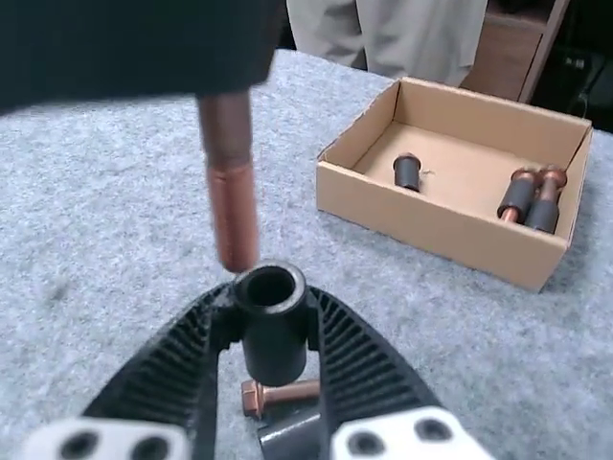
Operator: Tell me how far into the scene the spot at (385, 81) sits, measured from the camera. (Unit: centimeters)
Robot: 45 centimeters
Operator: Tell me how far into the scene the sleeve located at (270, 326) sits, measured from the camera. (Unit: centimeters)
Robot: 12 centimeters
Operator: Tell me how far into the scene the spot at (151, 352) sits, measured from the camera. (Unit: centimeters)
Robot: 9 centimeters
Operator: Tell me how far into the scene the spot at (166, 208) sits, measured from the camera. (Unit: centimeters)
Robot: 32 centimeters
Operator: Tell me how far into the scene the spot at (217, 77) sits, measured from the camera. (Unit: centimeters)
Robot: 6 centimeters
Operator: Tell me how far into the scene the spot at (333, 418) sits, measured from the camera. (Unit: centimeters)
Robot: 8 centimeters
